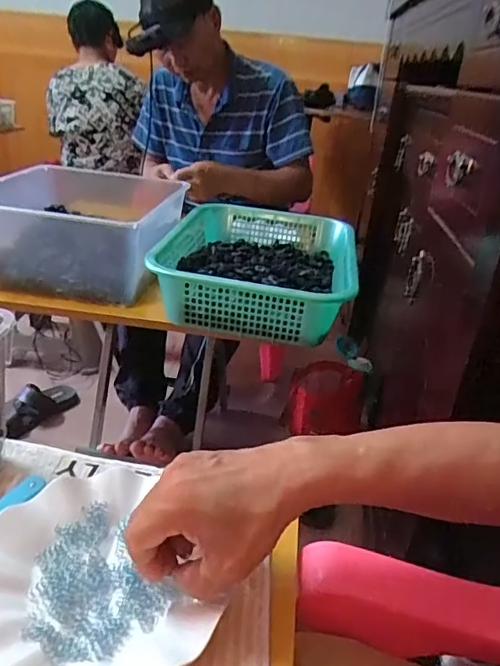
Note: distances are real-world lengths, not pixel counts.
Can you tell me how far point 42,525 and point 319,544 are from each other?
0.223 m

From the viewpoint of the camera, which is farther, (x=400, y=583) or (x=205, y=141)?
(x=205, y=141)

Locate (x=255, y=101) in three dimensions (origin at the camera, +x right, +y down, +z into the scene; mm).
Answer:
(13, -586, 1289)

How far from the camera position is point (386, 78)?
162.3 cm

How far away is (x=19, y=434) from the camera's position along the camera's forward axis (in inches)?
49.39

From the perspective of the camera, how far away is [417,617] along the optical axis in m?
0.398

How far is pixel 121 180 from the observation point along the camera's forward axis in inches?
39.69

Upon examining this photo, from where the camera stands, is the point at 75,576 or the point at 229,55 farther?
the point at 229,55

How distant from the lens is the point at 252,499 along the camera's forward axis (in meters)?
0.329

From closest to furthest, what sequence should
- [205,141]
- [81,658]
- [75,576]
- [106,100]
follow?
1. [81,658]
2. [75,576]
3. [205,141]
4. [106,100]

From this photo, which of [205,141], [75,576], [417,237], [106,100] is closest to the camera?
[75,576]

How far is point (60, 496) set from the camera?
421 mm

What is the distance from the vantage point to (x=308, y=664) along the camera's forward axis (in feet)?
1.203

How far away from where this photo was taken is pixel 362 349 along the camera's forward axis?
4.434 ft

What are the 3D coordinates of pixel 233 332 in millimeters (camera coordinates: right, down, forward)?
(-24, 0, 739)

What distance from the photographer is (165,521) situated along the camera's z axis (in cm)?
32.1

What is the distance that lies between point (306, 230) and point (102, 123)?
110.1 centimetres

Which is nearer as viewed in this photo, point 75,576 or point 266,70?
point 75,576

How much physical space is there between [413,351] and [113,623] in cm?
113.7

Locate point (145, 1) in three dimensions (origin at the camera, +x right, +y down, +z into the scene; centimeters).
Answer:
(-22.9, -72.5, 111.3)

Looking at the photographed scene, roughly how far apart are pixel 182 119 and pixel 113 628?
1293 millimetres

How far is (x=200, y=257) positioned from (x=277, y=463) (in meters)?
0.547

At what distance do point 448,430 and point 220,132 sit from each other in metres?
1.136
